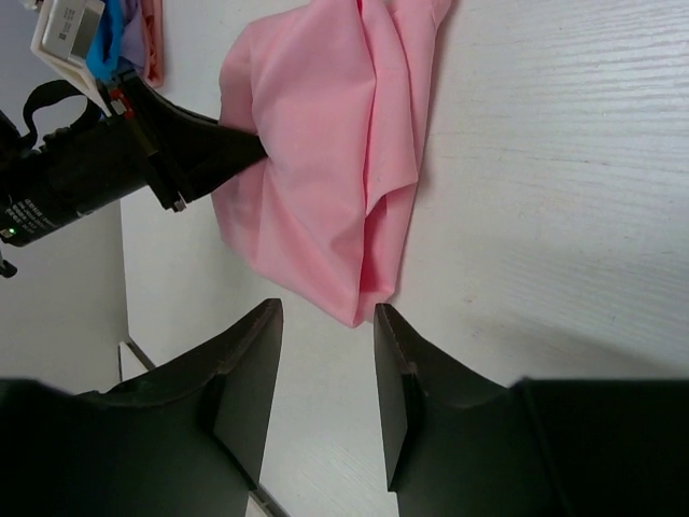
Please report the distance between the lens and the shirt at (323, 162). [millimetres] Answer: 308 millimetres.
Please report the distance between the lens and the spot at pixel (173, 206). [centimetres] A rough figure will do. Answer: 35 centimetres.
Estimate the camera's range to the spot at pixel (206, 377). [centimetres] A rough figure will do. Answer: 8 centimetres.
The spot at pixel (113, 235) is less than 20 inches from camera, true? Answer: Nope.
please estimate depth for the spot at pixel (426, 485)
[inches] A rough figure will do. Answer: 3 inches.
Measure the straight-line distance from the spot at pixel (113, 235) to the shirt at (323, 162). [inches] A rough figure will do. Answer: 24 inches.
